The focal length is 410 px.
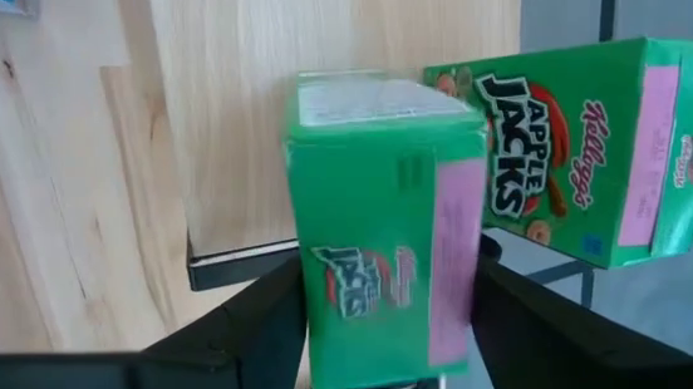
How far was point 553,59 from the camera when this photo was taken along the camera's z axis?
141mm

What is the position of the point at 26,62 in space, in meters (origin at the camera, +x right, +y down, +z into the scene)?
(-0.216, -0.089, 0.277)

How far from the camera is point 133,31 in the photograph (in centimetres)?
29.5

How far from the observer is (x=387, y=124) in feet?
0.261

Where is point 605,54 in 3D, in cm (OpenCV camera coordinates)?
(7.9, -4.3, 12.3)

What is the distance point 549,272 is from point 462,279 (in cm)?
186.1

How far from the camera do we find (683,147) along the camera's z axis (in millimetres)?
121

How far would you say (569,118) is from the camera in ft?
0.453

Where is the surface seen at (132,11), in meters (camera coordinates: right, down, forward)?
(-0.153, -0.130, 0.292)

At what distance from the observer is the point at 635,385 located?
1.96 inches

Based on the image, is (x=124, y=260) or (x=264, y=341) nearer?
(x=264, y=341)

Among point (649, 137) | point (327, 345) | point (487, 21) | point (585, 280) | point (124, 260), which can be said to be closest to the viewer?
point (327, 345)

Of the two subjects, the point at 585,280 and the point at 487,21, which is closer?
the point at 487,21

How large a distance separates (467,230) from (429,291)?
0.66 inches

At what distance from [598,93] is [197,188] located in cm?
16.5

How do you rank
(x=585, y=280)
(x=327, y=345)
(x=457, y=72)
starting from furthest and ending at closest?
(x=585, y=280) → (x=457, y=72) → (x=327, y=345)

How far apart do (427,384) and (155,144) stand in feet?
1.196

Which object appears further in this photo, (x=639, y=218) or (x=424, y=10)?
(x=424, y=10)

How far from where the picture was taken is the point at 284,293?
0.267 ft

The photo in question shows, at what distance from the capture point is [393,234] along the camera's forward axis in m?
0.085

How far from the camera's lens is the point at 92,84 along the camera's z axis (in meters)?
0.293

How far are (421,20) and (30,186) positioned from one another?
0.290 metres

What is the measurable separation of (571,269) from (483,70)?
1.885m
